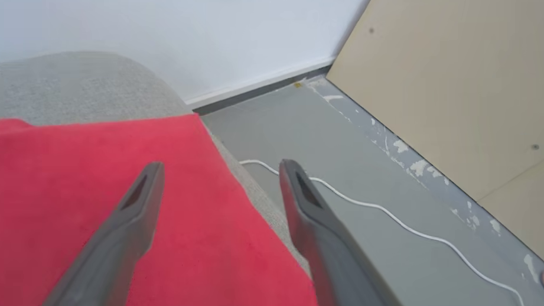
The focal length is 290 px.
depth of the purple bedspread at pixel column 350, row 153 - No purple bedspread visible
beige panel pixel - column 491, row 62
